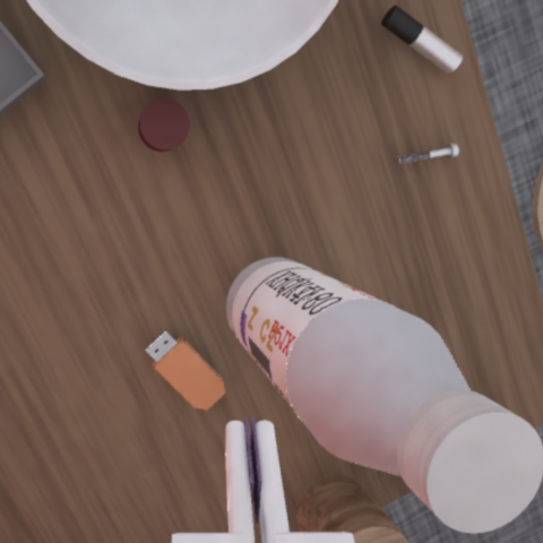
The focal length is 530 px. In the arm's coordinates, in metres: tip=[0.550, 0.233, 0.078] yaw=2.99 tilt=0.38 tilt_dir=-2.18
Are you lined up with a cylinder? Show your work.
Cylinder: at (345, 511)
Going straight down, the gripper lands at: (177, 301)
Error right in the picture ≈ 0.083 m
Error up in the picture ≈ -0.108 m
Picture right, in the arm's axes = (cos(yaw), sin(yaw)) = (cos(2.99), sin(2.99)) = (-0.989, 0.151)
Picture up, in the arm's axes = (-sin(yaw), cos(yaw)) = (-0.151, -0.989)
Move = error right * picture right + error up * picture up = 0.083 * (-0.989, 0.151) + (-0.108) * (-0.151, -0.989) = (-0.066, 0.119) m
Target = tip + move = (0.550, 0.233) + (-0.066, 0.119) = (0.484, 0.352) m
Distance to move = sqrt((-0.066)^2 + 0.119^2) = 0.136 m
Lined up (within 0.02 m)? 0.136 >= 0.02, so no
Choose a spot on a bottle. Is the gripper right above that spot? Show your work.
Bottle: at (385, 393)
Going straight down, the gripper lands at: (177, 301)
Error right in the picture ≈ 0.040 m
Error up in the picture ≈ 0.006 m, ignoring height (the point only appears below the landing spot because of the viewpoint)
Picture right, in the arm's axes = (cos(yaw), sin(yaw)) = (cos(2.99), sin(2.99)) = (-0.989, 0.151)
Picture up, in the arm's axes = (-sin(yaw), cos(yaw)) = (-0.151, -0.989)
Move = error right * picture right + error up * picture up = 0.040 * (-0.989, 0.151) + 0.006 * (-0.151, -0.989) = (-0.040, 0.000) m
Target = tip + move = (0.550, 0.233) + (-0.040, 0.000) = (0.510, 0.233) m
Distance to move = sqrt((-0.040)^2 + 0.000^2) = 0.040 m
Lined up (within 0.02 m)? 0.040 >= 0.02, so no
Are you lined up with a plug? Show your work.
Plug: at (186, 370)
Going straight down, the gripper lands at: (177, 301)
Error right in the picture ≈ 0.003 m
Error up in the picture ≈ -0.034 m
Picture right, in the arm's axes = (cos(yaw), sin(yaw)) = (cos(2.99), sin(2.99)) = (-0.989, 0.151)
Picture up, in the arm's axes = (-sin(yaw), cos(yaw)) = (-0.151, -0.989)
Move = error right * picture right + error up * picture up = 0.003 * (-0.989, 0.151) + (-0.034) * (-0.151, -0.989) = (0.002, 0.034) m
Target = tip + move = (0.550, 0.233) + (0.002, 0.034) = (0.552, 0.267) m
Distance to move = sqrt(0.002^2 + 0.034^2) = 0.034 m
Lined up (within 0.02 m)? 0.034 >= 0.02, so no
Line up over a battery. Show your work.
Battery: at (421, 40)
Going straight down, the gripper lands at: (177, 301)
Error right in the picture ≈ 0.121 m
Error up in the picture ≈ 0.129 m
Picture right, in the arm's axes = (cos(yaw), sin(yaw)) = (cos(2.99), sin(2.99)) = (-0.989, 0.151)
Picture up, in the arm's axes = (-sin(yaw), cos(yaw)) = (-0.151, -0.989)
Move = error right * picture right + error up * picture up = 0.121 * (-0.989, 0.151) + 0.129 * (-0.151, -0.989) = (-0.139, -0.109) m
Target = tip + move = (0.550, 0.233) + (-0.139, -0.109) = (0.411, 0.124) m
Distance to move = sqrt((-0.139)^2 + (-0.109)^2) = 0.177 m
Lined up before moving (within 0.02 m)? 0.177 >= 0.02, so no
